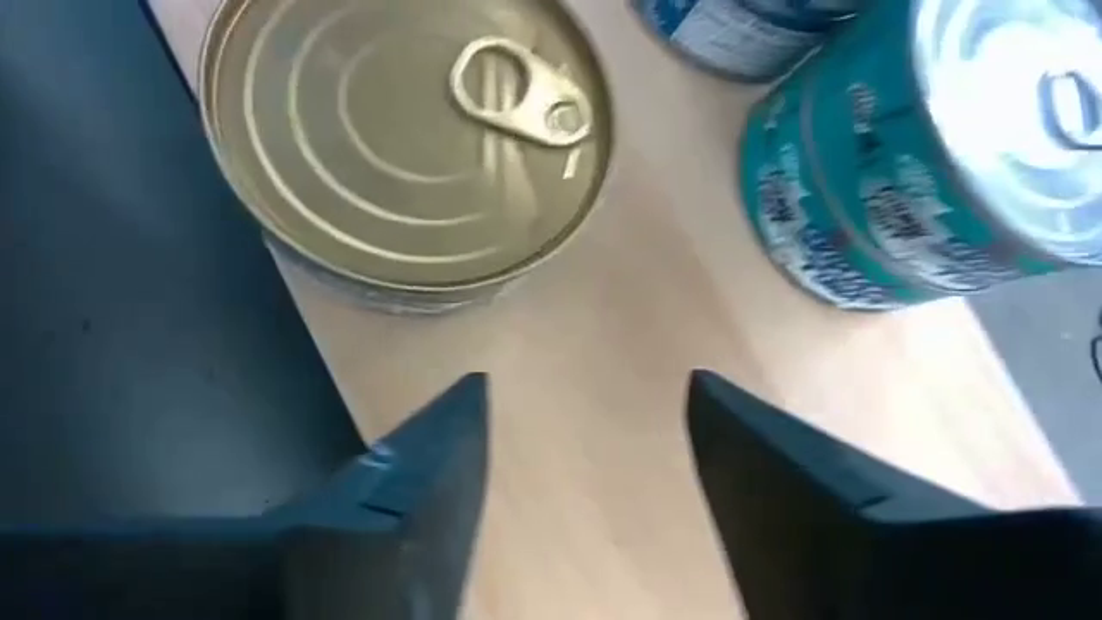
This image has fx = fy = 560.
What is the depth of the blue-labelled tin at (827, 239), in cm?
16.6
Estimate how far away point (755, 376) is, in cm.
16.4
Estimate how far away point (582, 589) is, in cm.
13.7
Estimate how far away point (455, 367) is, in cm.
13.9
